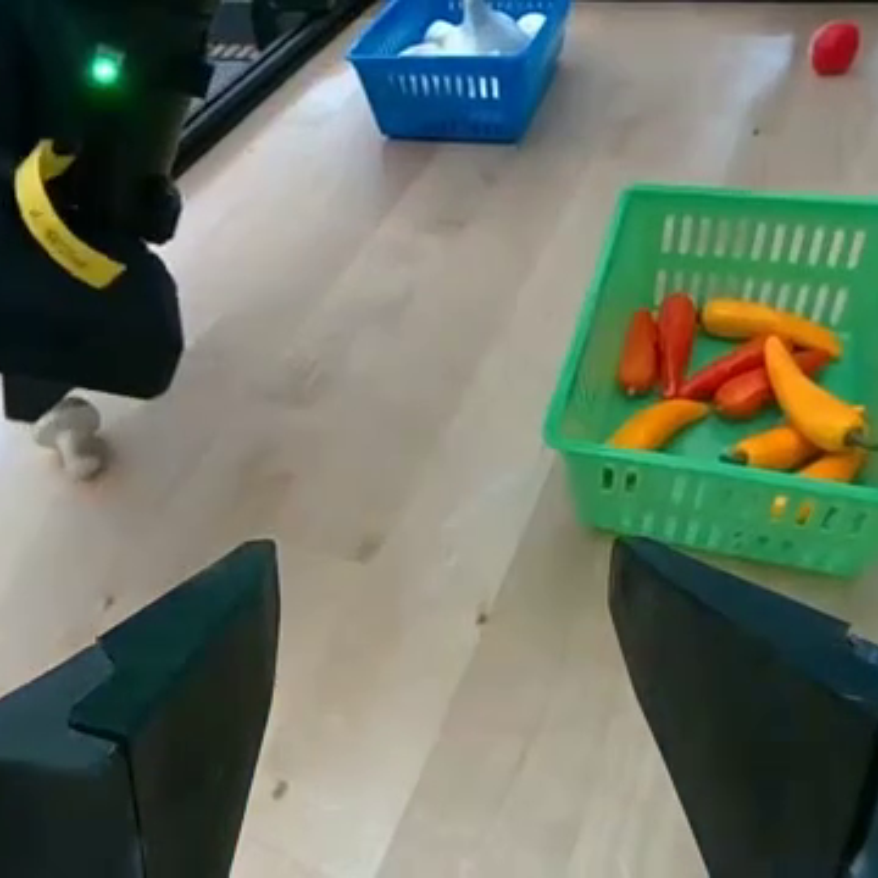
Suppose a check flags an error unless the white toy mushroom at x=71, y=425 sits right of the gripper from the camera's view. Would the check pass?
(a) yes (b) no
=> (b)
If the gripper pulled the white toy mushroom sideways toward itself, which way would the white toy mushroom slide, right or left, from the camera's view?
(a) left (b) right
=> (b)
